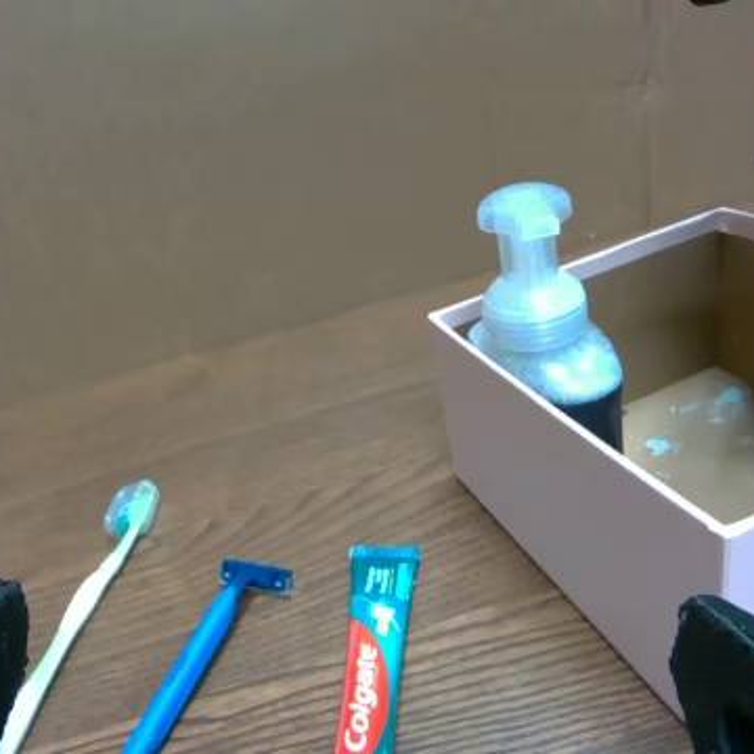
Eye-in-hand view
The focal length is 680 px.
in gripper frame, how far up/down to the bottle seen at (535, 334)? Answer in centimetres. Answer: The gripper should go 3.0 cm down.
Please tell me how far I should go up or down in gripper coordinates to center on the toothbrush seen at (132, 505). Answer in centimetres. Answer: Go 18.0 cm down.
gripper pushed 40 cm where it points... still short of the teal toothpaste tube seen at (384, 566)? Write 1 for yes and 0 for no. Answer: 0
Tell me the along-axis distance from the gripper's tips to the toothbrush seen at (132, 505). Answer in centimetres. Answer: About 26.8 cm, forward only.
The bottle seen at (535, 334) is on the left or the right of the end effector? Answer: It's right for the bottle seen at (535, 334).
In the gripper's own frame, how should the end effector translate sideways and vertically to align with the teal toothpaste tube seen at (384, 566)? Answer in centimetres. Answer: Move 1.8 cm right and 15.5 cm down.
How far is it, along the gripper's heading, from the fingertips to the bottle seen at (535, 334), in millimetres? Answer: 178 mm more.
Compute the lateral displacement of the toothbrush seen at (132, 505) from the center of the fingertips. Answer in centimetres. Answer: 13.2 cm left, approximately.
